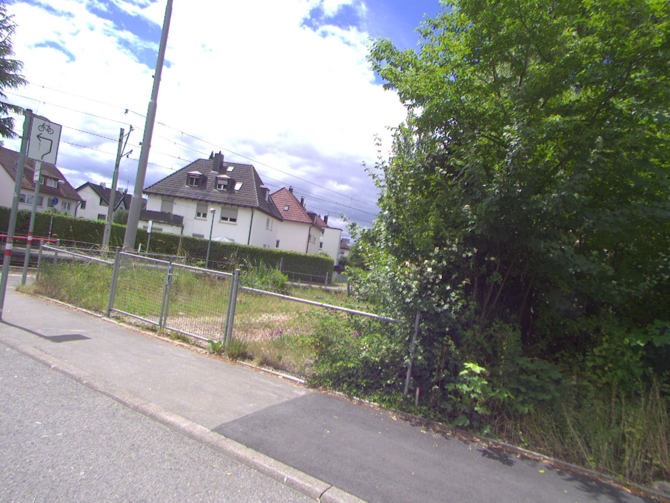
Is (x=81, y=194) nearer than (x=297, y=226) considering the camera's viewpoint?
No

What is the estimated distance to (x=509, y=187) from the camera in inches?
159

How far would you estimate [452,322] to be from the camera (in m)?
4.34

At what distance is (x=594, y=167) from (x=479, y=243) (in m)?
1.34

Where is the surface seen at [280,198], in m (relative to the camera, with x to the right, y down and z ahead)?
(-7.56, -6.99, 57.45)

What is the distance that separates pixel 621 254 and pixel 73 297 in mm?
9652

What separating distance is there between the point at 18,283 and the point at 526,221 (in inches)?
450

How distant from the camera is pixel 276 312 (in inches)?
427

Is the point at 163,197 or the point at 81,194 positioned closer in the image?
the point at 163,197

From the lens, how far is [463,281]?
471 cm

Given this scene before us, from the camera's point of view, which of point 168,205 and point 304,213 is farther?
point 304,213

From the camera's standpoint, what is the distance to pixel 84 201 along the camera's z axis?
68.4 m

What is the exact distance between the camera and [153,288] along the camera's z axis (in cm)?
1014

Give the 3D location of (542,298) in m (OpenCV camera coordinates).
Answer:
(2.86, 0.62, 5.69)

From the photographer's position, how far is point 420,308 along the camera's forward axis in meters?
4.37

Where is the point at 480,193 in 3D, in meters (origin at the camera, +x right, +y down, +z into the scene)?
(1.49, -0.57, 4.28)

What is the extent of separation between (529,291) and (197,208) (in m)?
38.9

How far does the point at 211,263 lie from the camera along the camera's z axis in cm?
2969

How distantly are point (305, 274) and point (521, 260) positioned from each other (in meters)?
30.0

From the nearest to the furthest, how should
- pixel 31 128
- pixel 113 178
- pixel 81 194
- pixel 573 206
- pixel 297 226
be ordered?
pixel 573 206 → pixel 31 128 → pixel 113 178 → pixel 297 226 → pixel 81 194

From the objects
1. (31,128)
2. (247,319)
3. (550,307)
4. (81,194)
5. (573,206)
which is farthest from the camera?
(81,194)

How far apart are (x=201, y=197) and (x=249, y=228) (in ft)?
18.3

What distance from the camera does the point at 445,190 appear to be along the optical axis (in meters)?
5.51
